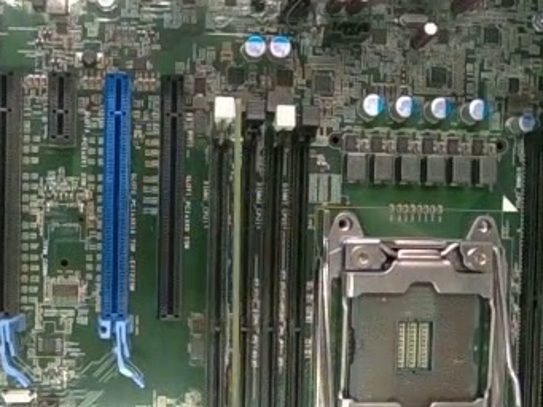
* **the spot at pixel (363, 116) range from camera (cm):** 24.7
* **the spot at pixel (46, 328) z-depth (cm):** 22.6
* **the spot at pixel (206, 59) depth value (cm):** 24.0
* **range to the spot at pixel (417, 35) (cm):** 24.9
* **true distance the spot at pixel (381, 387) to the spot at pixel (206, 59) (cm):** 14.3
